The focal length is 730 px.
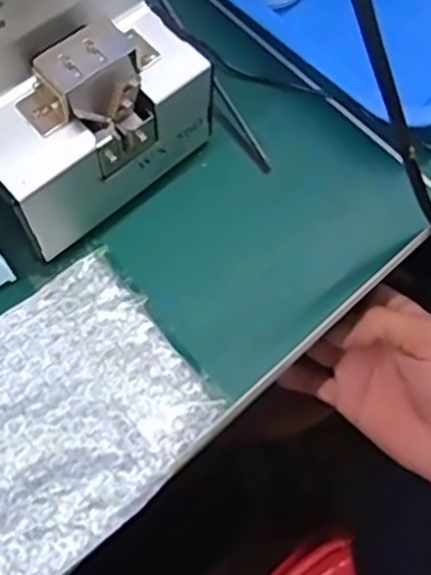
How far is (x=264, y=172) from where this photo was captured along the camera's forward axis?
430 millimetres

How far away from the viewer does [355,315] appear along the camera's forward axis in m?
0.45

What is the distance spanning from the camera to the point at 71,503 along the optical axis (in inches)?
14.04

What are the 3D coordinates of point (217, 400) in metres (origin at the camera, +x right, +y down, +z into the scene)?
(0.001, 0.055, 0.381)

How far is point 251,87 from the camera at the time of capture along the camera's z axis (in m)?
0.45

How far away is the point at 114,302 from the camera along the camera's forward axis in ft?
1.31

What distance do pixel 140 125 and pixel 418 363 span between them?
0.678ft

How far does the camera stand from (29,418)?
0.37 meters

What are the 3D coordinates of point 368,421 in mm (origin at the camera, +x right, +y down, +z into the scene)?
(93, 79, 460)

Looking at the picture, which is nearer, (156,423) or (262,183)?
(156,423)

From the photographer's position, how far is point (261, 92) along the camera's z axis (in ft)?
1.47

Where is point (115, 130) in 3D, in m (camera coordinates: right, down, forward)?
(-0.050, -0.078, 0.354)

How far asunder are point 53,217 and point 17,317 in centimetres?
6.0

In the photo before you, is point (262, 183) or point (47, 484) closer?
point (47, 484)

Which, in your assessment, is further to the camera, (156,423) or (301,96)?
(301,96)

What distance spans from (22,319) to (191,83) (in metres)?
0.15

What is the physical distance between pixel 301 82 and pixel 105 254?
0.17 meters

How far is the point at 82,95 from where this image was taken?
33.4cm

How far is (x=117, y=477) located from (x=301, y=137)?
214mm

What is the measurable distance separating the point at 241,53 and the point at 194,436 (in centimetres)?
24.2

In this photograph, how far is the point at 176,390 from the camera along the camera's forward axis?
38.1 cm
